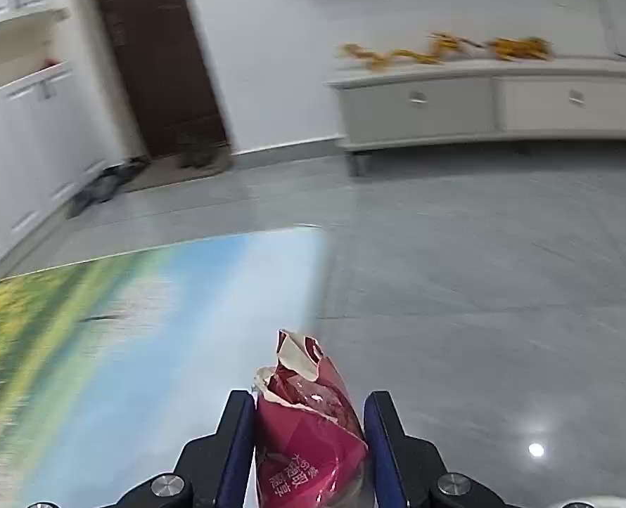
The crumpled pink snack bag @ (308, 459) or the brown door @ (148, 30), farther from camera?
The brown door.
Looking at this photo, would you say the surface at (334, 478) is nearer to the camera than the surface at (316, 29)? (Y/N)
Y.
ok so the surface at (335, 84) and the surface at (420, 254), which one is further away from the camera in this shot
The surface at (335, 84).
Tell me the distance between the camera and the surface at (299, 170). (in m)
1.99 meters.
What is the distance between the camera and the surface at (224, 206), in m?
1.84 meters.
